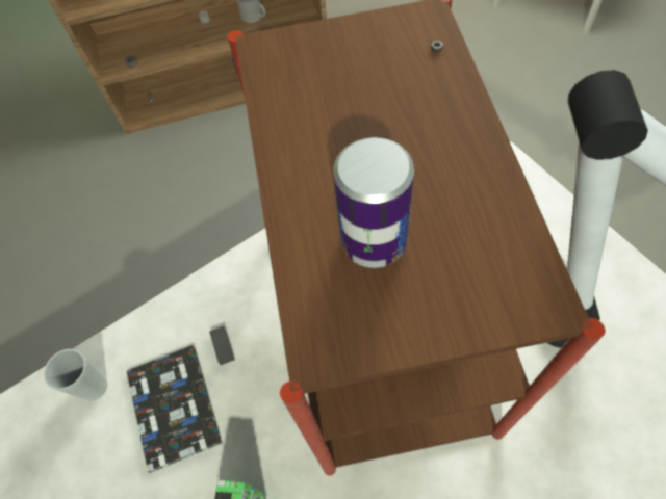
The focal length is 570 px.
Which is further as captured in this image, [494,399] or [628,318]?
[628,318]

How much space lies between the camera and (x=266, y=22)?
6.647 ft

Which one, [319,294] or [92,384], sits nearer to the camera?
[319,294]

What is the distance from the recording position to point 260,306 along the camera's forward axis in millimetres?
1056

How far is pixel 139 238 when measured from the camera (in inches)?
76.23

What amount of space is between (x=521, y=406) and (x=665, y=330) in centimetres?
41.6

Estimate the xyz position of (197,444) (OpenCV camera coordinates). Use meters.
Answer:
(-0.222, 0.320, 0.931)

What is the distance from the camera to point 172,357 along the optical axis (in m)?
1.007

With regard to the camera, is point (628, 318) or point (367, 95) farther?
point (628, 318)

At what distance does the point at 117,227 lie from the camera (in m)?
1.965

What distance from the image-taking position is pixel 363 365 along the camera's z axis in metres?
0.509

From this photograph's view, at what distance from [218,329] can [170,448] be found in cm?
21.3

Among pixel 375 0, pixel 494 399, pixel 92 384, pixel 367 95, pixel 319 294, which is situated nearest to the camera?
pixel 319 294

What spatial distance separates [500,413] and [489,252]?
0.479 m

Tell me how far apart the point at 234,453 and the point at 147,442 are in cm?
14.6

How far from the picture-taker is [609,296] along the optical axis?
101.9 cm

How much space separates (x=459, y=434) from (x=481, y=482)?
0.078 m

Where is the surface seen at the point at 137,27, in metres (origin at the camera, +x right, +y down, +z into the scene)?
(-0.707, -0.805, 2.060)

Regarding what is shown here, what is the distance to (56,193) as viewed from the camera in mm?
2053

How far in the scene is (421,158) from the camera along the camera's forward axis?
2.018 feet

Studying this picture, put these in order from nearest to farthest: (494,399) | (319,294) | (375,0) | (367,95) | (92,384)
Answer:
(319,294) → (367,95) → (494,399) → (92,384) → (375,0)

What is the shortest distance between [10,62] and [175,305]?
1.934m

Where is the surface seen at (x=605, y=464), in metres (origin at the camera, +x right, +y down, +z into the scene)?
(0.424, 0.335, 0.886)
